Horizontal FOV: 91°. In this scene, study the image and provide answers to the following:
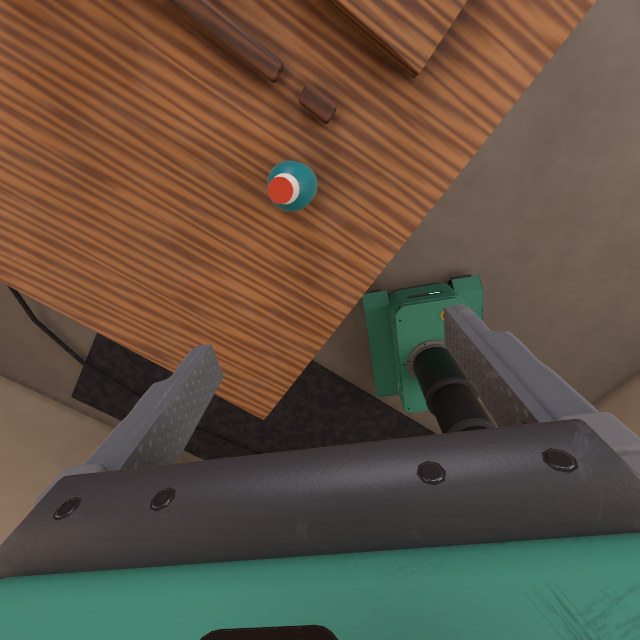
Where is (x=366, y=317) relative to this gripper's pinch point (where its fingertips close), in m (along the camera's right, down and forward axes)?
(0.187, -0.022, 1.124)

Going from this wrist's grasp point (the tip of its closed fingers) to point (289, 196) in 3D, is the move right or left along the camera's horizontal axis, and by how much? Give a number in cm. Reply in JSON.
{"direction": "left", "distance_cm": 3.4}

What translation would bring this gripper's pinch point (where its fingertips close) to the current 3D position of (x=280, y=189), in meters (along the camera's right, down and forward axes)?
(-0.043, -0.145, 0.169)

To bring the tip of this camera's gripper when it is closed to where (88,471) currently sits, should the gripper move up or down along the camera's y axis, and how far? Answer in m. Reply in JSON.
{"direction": "down", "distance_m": 0.029}

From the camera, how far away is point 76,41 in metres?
0.413

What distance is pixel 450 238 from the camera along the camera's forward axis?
125.6 cm

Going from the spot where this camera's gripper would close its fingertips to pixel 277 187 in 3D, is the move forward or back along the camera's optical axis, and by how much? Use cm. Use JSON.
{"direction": "forward", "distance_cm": 16.8}

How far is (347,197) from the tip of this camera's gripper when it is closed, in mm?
387

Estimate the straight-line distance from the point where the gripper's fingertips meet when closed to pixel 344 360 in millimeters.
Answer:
1386

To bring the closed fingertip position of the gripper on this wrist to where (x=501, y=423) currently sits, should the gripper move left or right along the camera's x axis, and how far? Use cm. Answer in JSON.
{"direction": "right", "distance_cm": 5.3}

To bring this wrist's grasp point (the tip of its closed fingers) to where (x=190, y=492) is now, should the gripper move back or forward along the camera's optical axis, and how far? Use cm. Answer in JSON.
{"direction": "back", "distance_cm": 9.2}

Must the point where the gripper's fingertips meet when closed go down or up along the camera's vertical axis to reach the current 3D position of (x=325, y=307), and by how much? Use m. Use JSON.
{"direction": "up", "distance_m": 0.034}

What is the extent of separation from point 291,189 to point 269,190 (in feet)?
0.075

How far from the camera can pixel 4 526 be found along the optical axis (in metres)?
1.245

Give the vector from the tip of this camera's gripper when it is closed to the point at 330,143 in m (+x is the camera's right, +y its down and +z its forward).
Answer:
(0.012, -0.266, 0.299)

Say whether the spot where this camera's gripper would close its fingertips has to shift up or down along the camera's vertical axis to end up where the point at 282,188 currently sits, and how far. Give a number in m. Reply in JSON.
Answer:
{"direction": "up", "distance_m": 0.146}

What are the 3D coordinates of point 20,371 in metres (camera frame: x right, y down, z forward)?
(-1.564, 0.269, 1.635)

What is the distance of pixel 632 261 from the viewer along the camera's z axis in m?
1.263

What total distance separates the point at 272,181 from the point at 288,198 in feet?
0.074

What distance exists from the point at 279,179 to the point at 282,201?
0.069ft
